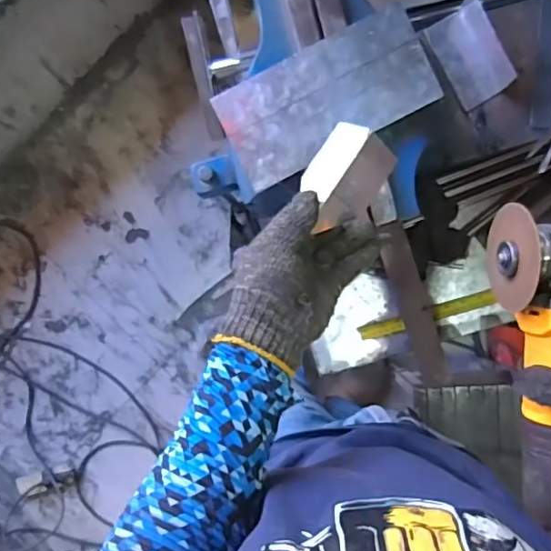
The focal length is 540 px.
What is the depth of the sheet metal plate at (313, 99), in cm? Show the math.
Endpoints: (230, 147), (422, 49)
True span ≈ 21.1 cm
Apparent span = √((422 − 230)² + (147 − 49)²) = 216 px
Depth = focal length × true span ÷ apparent span = 540 × 21.1 ÷ 216 = 52.8 cm
